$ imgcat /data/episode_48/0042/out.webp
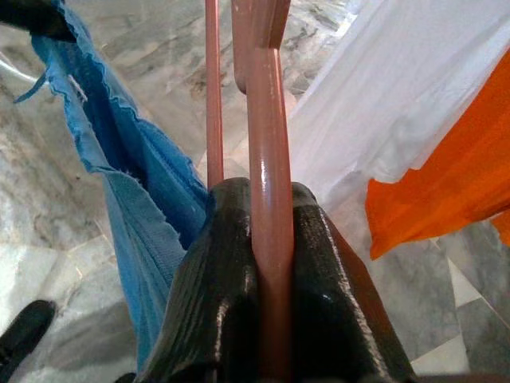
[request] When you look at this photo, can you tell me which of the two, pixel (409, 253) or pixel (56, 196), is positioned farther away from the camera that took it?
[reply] pixel (409, 253)
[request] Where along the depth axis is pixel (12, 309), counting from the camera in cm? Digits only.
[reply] 71.7
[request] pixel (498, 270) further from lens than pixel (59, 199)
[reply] Yes.
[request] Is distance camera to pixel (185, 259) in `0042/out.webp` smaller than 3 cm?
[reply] No.
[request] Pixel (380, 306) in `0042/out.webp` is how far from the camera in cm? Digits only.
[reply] 5.7
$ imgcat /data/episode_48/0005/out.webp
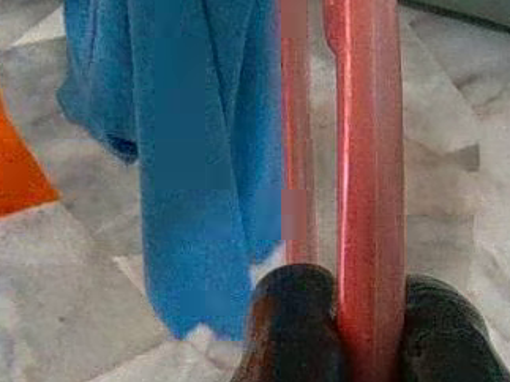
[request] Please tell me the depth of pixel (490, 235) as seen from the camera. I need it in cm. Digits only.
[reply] 88.6
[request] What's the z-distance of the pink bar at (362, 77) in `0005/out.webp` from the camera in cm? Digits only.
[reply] 8.1
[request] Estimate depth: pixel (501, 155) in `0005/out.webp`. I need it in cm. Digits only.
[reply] 96.5
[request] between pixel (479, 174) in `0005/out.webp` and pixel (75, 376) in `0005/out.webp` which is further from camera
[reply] pixel (479, 174) in `0005/out.webp`
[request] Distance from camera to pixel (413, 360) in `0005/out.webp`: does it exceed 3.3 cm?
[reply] Yes.
